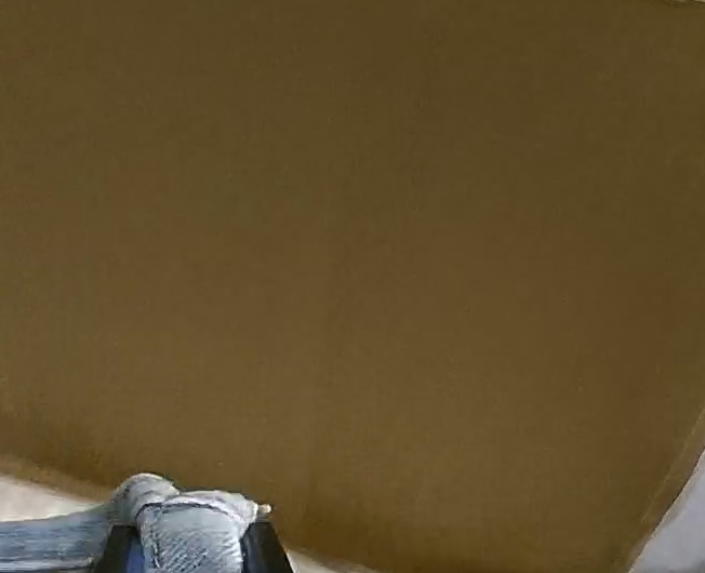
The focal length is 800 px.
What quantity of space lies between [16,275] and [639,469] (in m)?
0.20

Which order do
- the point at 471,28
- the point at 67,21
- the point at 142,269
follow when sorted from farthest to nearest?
1. the point at 142,269
2. the point at 67,21
3. the point at 471,28

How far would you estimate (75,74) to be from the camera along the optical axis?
20.6 cm

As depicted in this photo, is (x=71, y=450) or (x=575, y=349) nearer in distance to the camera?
(x=575, y=349)

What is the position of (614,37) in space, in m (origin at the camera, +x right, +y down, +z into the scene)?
(0.057, -0.053, 0.158)

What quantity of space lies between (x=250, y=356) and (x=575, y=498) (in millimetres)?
108

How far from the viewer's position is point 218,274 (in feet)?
0.74

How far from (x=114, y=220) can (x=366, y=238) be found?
2.99 inches

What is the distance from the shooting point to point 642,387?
204mm

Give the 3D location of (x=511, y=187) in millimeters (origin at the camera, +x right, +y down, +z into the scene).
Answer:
(38, -24, 187)

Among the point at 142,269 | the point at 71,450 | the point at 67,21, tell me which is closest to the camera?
the point at 67,21

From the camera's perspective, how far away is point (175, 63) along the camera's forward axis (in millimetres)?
196

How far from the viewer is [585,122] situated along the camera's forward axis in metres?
0.17

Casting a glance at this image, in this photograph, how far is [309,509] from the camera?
0.867 feet

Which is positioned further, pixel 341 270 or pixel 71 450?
pixel 71 450

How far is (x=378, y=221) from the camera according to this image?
203 mm

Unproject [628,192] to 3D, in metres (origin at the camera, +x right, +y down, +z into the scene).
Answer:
(0.065, -0.022, 0.178)

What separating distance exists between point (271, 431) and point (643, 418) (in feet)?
0.38

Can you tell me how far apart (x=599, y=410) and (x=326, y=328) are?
0.263 feet

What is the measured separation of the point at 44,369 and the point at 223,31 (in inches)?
5.64

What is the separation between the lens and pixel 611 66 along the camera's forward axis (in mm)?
163

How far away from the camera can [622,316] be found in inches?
7.67
